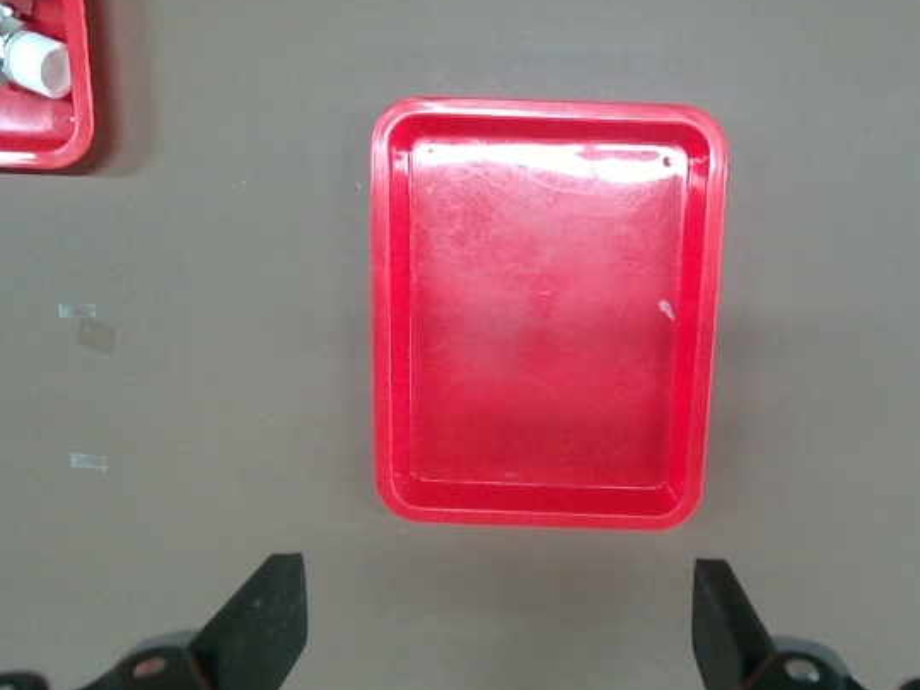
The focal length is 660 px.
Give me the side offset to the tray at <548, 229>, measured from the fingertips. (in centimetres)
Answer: right: 1.3
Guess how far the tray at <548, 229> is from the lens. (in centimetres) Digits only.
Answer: 52.4
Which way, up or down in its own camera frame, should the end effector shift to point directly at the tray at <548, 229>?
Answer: up
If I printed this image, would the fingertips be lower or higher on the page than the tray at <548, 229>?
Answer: lower
